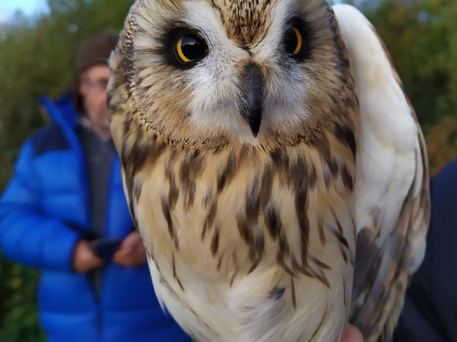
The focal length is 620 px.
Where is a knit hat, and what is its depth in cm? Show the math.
Location: (91, 58)
Endpoints: (75, 109), (104, 32)
Apparent span = √((104 − 75)² + (109 − 32)²) = 82 px
True span ≈ 22.3 cm
Depth = focal length × true span ÷ apparent span = 620 × 22.3 ÷ 82 = 168.6 cm
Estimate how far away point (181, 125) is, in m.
0.856
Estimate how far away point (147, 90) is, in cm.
86.9
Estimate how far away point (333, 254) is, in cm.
88.1
